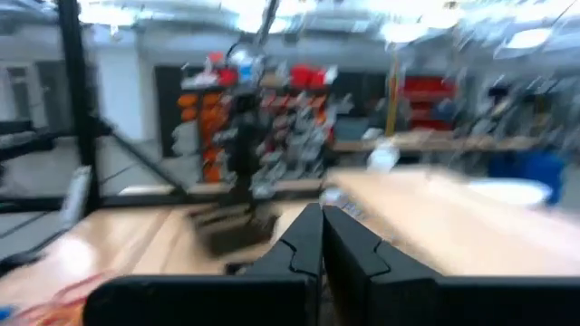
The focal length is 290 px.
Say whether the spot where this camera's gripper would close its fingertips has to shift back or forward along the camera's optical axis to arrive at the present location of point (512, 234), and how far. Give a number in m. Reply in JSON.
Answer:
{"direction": "forward", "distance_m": 0.143}

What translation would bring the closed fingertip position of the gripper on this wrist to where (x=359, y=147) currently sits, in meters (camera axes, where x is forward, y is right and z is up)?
(2.136, 0.510, 0.154)

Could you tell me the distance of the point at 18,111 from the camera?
3470mm

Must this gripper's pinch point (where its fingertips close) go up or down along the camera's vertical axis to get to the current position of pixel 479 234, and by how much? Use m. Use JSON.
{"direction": "down", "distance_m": 0.042}

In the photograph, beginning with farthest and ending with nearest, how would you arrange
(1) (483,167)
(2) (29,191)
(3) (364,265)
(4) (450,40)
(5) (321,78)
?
(4) (450,40) > (1) (483,167) > (5) (321,78) > (2) (29,191) > (3) (364,265)

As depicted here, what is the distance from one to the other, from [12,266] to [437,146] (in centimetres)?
252.0

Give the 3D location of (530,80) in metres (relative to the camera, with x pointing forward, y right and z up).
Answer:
(3.888, 3.206, 1.136)

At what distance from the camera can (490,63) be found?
3917 mm

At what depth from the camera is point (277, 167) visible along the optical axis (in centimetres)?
236.5

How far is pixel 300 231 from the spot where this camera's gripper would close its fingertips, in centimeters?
3.0

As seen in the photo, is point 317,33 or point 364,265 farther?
point 317,33

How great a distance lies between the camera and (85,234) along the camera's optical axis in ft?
1.894

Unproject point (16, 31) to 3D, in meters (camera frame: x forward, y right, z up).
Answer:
(3.344, -3.149, 1.535)

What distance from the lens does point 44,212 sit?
689 millimetres

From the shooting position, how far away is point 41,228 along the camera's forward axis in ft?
1.978

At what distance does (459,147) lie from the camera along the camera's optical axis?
237.6 centimetres

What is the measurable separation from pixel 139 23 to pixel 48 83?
4.323 ft

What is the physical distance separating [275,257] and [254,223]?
1.540ft

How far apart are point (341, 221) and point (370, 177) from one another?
0.369 meters

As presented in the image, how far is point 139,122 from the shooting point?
410.5 centimetres

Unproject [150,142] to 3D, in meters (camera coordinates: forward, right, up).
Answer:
(3.971, -1.907, 0.303)

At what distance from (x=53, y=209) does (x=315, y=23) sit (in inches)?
155.13

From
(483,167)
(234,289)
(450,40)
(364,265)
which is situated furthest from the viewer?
(450,40)

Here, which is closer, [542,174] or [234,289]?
[234,289]

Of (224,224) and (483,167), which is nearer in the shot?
(224,224)

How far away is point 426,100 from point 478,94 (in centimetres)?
72.3

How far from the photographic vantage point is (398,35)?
396.6cm
